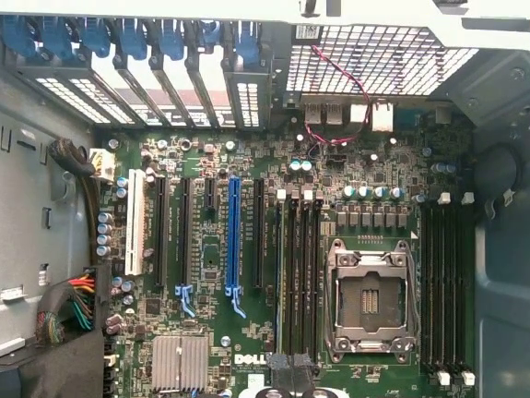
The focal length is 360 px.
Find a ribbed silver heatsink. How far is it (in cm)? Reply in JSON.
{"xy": [180, 361], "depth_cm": 29.6}
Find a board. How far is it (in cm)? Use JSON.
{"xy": [254, 149], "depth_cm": 31.4}
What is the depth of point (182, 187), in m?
0.303
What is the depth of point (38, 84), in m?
0.224
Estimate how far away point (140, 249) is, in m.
0.301
